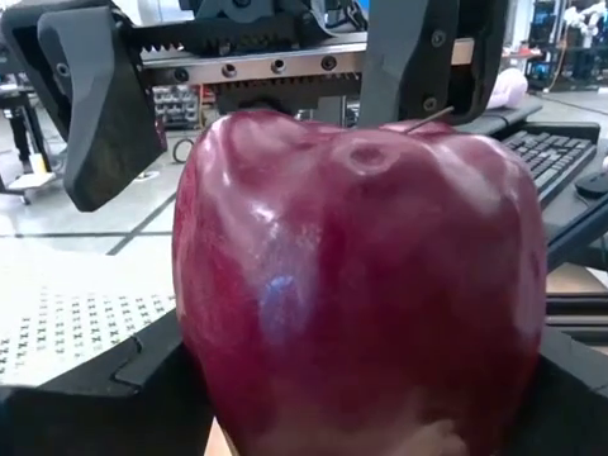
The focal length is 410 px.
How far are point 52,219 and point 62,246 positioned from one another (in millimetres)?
524

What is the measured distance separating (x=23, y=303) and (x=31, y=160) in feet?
11.94

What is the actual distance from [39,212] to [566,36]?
5532 millimetres

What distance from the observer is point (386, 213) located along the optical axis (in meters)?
0.05

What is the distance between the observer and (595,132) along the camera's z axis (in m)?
0.87

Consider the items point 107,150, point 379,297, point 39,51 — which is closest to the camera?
point 379,297

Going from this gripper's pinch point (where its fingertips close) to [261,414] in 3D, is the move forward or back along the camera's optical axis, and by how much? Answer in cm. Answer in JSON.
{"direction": "back", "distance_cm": 5.2}

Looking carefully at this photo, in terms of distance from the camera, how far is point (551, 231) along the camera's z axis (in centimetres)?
54.4

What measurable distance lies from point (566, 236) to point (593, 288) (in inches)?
7.34

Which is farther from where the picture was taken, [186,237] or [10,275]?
[10,275]

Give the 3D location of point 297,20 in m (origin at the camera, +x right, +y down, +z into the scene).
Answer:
(-0.003, -0.080, 0.159)

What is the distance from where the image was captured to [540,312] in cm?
6.1

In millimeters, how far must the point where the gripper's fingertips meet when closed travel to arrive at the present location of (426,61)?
87

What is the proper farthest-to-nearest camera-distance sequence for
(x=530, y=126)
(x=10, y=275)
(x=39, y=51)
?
(x=530, y=126) > (x=10, y=275) > (x=39, y=51)

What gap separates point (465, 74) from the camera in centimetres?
16.1

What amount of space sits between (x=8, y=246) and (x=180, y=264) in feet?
10.63

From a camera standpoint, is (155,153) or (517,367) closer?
(517,367)

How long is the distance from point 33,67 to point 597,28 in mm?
5766

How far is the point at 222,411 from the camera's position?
0.07m

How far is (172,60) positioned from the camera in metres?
0.17

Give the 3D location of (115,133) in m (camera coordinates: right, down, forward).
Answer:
(-0.063, -0.032, 0.137)

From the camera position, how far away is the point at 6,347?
0.47 meters

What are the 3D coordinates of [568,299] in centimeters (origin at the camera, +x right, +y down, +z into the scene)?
(30.8, 8.4, 47.6)

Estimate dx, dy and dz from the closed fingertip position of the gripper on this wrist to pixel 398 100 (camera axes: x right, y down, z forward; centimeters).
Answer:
(1.9, -5.8, 1.4)

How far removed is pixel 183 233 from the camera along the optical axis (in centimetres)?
6.2

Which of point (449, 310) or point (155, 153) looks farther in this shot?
point (155, 153)

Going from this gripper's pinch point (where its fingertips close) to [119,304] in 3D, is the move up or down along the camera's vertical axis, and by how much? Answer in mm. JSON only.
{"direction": "down", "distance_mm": 81}
